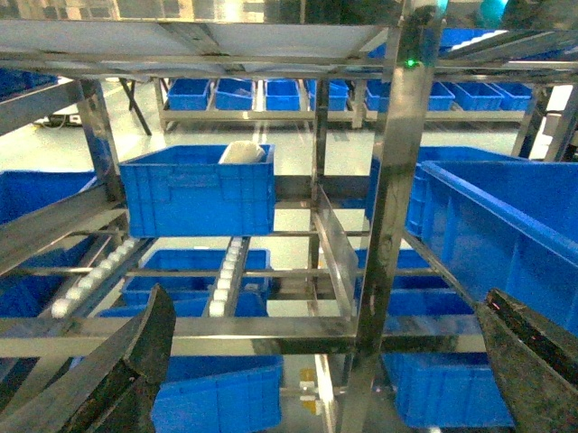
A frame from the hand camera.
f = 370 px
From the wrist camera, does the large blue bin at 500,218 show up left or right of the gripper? Pretty sure it's right.
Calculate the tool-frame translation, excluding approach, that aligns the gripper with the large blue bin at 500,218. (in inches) Go 9.8 inches right and 6.3 inches down.
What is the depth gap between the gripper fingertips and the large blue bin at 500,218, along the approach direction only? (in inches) 12.7 inches in the pointing direction.
